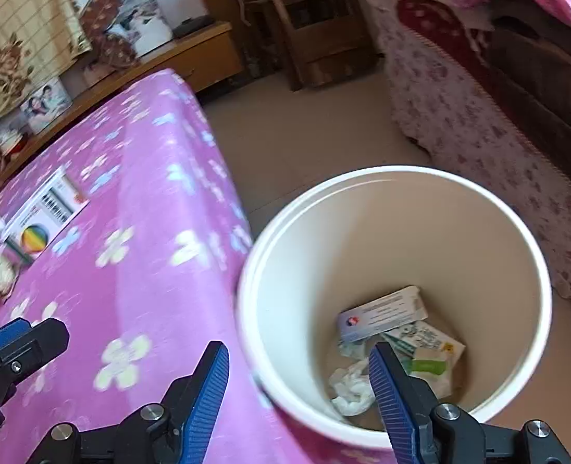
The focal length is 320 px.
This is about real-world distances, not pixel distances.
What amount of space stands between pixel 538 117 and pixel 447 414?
43.8cm

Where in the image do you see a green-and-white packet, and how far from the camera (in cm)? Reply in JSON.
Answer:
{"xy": [431, 346], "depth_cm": 38.5}

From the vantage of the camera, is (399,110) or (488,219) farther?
(399,110)

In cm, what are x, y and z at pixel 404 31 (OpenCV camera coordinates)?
(25.8, -46.0, 58.6)

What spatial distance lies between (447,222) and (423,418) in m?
0.29

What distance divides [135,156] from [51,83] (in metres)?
1.45

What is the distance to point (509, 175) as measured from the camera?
0.49 meters

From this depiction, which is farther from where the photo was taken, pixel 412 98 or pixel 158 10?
pixel 158 10

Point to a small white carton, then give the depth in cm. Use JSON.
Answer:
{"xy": [382, 315], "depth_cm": 42.6}

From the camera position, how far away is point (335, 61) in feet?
4.07

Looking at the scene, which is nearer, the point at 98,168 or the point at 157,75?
the point at 98,168

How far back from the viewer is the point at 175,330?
0.17 m

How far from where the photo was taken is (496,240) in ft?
0.86

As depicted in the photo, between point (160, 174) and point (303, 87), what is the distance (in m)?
1.27

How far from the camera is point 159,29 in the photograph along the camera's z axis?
4.279 ft

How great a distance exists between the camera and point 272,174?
100.4cm

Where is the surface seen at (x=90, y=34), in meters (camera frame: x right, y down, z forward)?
(-0.843, -0.894, 1.020)

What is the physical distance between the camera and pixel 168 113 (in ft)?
1.37

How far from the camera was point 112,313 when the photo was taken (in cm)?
18.9

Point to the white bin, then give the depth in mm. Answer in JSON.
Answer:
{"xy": [546, 294], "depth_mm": 185}

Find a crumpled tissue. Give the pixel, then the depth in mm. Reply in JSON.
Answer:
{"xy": [351, 386], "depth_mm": 391}
